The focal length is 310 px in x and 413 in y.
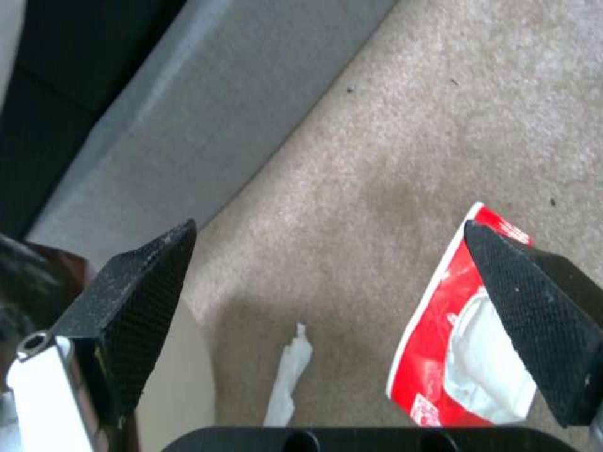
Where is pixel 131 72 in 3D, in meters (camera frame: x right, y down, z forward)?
(-0.174, -0.118, 0.306)

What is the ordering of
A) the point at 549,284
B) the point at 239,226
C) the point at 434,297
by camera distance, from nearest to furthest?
the point at 549,284
the point at 434,297
the point at 239,226

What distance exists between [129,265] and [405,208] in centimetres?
31.2

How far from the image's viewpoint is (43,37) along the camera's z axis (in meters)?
0.25

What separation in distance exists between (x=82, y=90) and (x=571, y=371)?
37.7 cm

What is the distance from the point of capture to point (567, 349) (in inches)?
2.84

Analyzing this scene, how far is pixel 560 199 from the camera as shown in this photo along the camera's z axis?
27.8 centimetres

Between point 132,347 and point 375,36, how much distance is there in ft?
1.36

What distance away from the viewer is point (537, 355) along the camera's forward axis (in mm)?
81

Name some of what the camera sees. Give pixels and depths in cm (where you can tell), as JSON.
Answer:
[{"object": "red-and-white cup", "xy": [465, 339]}, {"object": "tissue", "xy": [289, 373], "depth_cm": 36.5}]

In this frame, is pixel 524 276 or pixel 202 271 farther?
pixel 202 271

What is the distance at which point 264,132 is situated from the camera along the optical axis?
41.1 cm

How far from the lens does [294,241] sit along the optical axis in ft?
1.37

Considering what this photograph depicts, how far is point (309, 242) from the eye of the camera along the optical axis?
0.41 m

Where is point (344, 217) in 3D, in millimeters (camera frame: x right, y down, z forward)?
(53, -9, 386)

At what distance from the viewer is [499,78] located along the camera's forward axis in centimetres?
32.2

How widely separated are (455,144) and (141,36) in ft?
1.09
